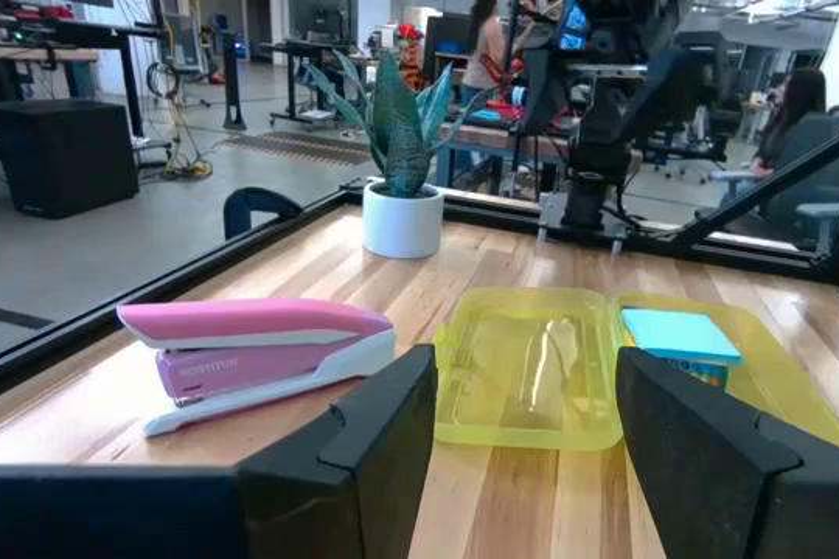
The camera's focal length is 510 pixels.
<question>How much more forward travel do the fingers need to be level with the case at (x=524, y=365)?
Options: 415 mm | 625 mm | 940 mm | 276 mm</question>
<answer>276 mm</answer>
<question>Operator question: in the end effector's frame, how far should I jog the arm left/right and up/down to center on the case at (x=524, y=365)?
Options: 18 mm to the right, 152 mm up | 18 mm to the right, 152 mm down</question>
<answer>18 mm to the right, 152 mm down</answer>
